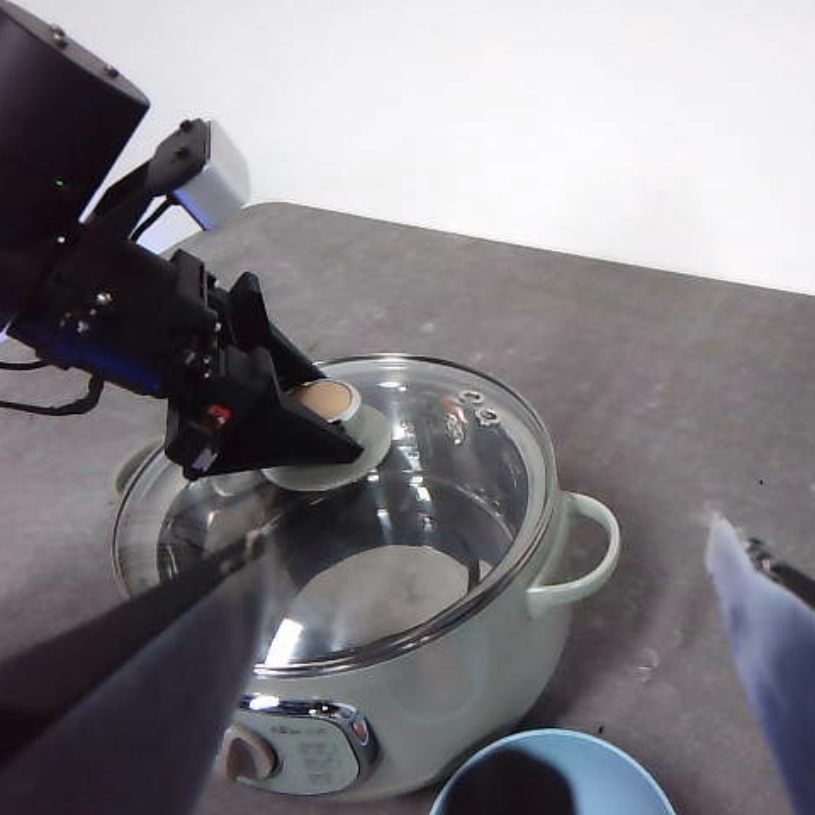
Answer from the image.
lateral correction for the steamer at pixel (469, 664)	Left.
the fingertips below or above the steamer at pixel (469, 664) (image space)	Above.
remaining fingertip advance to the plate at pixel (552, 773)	17.9 cm.
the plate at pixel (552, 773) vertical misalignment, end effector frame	Down 24.2 cm.
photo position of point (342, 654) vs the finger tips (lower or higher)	Lower.
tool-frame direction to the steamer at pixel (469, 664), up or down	Down.
